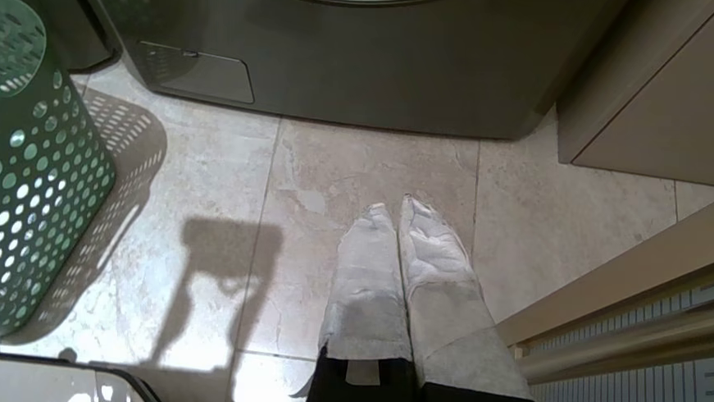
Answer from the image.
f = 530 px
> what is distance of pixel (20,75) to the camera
0.725 m.
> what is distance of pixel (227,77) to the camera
0.795 m.
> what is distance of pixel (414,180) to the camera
0.851 m.
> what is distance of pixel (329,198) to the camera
0.834 m.
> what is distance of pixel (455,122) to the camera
0.819 m.
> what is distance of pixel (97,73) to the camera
0.903 m.
